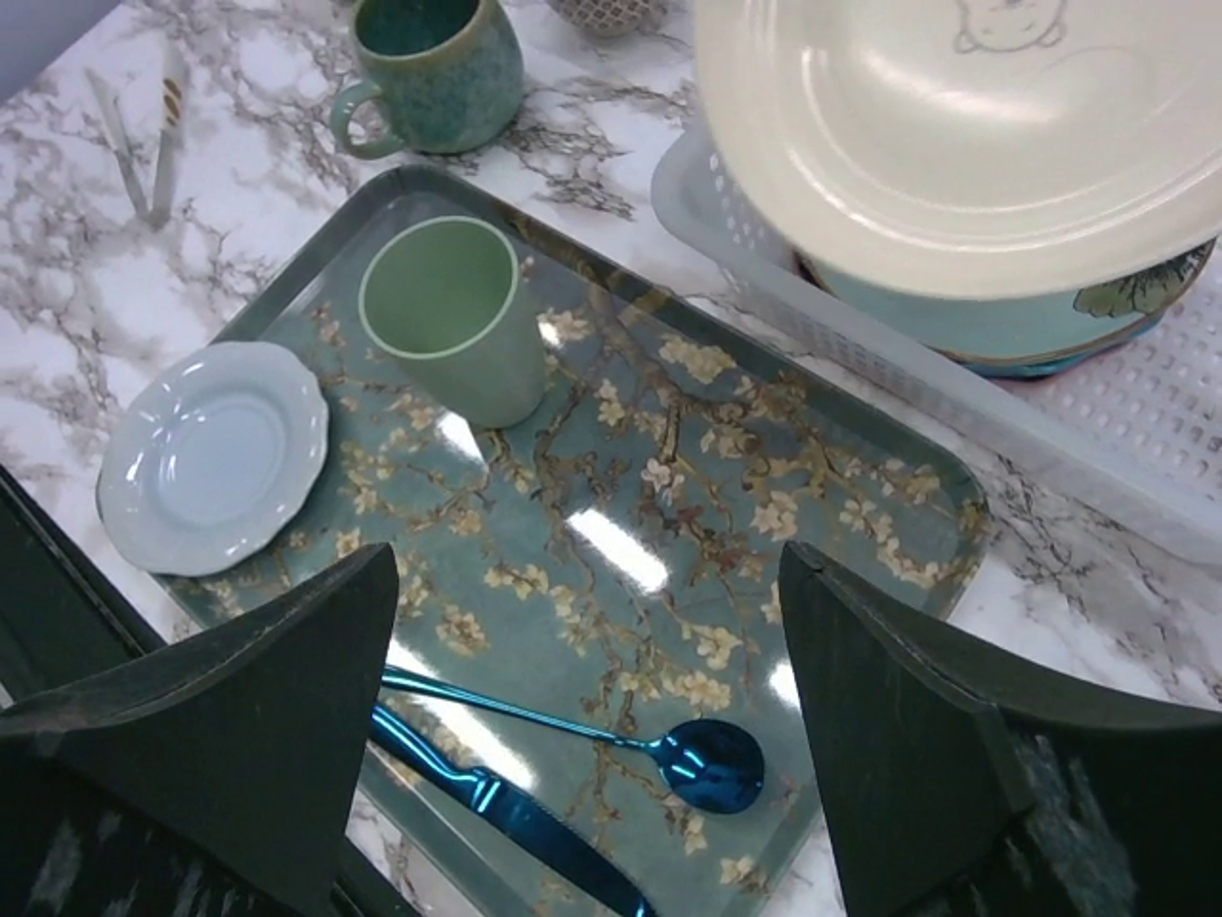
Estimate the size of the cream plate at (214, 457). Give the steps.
Physical size ≈ 14.7 cm
Edge pixels: (120, 552), (305, 367)
Size in the image = sqrt((305 - 120)^2 + (552 - 367)^2) = 262 px
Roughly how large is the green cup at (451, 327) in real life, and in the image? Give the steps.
Physical size ≈ 10.8 cm
Edge pixels: (418, 225), (483, 425)
Size in the image = sqrt((483 - 418)^2 + (425 - 225)^2) = 210 px
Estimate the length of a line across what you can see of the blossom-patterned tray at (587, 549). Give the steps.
Physical size ≈ 27.0 cm
Edge pixels: (424, 728), (689, 309)
Size in the image = sqrt((689 - 424)^2 + (728 - 309)^2) = 496 px
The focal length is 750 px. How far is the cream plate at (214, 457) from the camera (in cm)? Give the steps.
Depth = focal length * physical size / size in the image = 750 * 14.7 / 262 = 42.1 cm
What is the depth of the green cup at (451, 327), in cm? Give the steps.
Depth = focal length * physical size / size in the image = 750 * 10.8 / 210 = 38.6 cm
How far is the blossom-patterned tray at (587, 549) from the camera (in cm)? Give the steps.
Depth = focal length * physical size / size in the image = 750 * 27.0 / 496 = 40.8 cm
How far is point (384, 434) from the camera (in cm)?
44.6
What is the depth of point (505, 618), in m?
0.393
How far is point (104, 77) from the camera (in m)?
0.628
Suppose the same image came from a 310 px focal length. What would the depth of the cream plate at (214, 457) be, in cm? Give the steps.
Depth = focal length * physical size / size in the image = 310 * 14.7 / 262 = 17.4 cm
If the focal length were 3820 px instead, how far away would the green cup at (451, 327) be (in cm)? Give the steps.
Depth = focal length * physical size / size in the image = 3820 * 10.8 / 210 = 196.5 cm
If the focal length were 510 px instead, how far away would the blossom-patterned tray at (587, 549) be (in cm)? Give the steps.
Depth = focal length * physical size / size in the image = 510 * 27.0 / 496 = 27.8 cm
